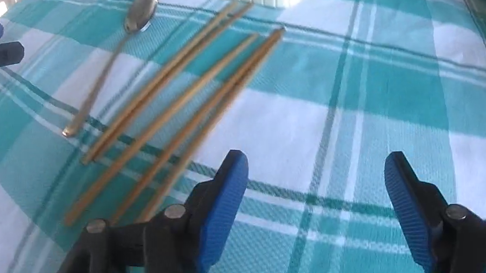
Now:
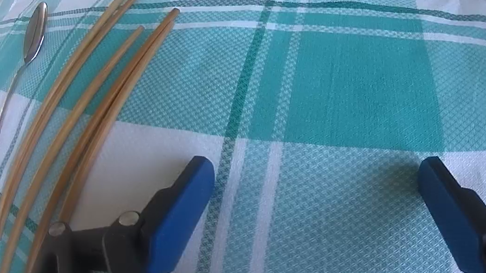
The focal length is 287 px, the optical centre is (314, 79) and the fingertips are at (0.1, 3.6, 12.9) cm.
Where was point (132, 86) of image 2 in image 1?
[258, 70]
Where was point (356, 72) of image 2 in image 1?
[401, 86]
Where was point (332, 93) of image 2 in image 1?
[388, 94]
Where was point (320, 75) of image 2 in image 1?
[382, 84]
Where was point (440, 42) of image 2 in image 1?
[448, 77]
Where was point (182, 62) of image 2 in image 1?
[294, 62]
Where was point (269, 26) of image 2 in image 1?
[349, 52]
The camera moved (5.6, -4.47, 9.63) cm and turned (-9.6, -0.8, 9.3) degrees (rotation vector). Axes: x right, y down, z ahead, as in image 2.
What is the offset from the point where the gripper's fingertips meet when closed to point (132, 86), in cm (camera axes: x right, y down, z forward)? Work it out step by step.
In image 1: (258, 70)
Lens distortion: too large to triangulate
Depth: about 14.1 cm
Right of the camera: about -10.5 cm
Down from the camera: about 0.4 cm
Offset = (right, down, depth) - fingertips = (-10.5, 0.4, 14.1) - (0.1, 3.6, 12.9) = (-10.6, -3.2, 1.2) cm
If I closed now, would that point be between the fingertips? no
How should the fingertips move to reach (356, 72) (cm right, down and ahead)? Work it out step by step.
In image 1: (401, 86)
Lens distortion: small
Corrected for the turn = (401, 86) rotated by (9.6, 0.8, -9.3) degrees = (403, 23)
Shift in y = 23 - 72 = -49 px
Pixels from centre = 23 - 79 = -56 px
Depth = (focal length * move down - pixels from centre * move ahead) / shift = (287 * (-4.47) - (-56) * 9.63) / (-49) = (-1282.89 - (-539.28)) / (-49) = -743.61 / (-49) = 15.2 cm
Right of the camera = (x - centre x) * depth / focal length = (356 - 314) * 15.2 / 287 = 2.2 cm
Down from the camera = (y - centre y) * depth / focal length = (72 - 79) * 15.2 / 287 = -0.4 cm
Offset = (right, down, depth) - fingertips = (2.2, -0.4, 15.2) - (0.1, 3.6, 12.9) = (2.1, -4.0, 2.3) cm
If I closed now, would that point be between the fingertips? no
